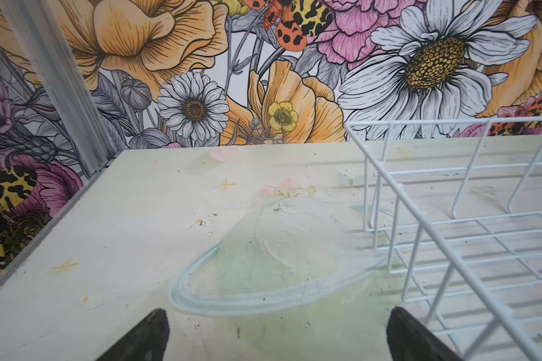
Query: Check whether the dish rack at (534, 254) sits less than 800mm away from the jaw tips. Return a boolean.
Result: True
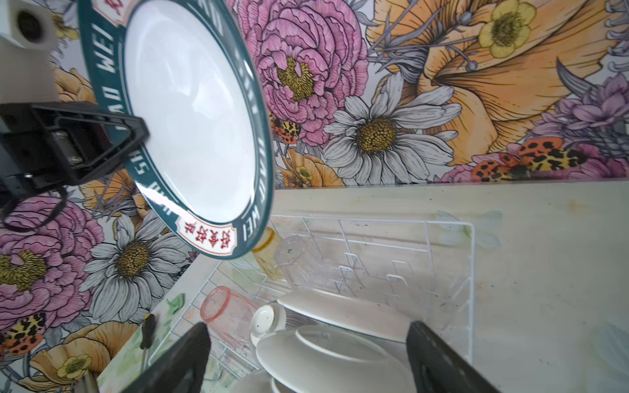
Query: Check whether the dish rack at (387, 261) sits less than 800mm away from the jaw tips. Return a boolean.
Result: True
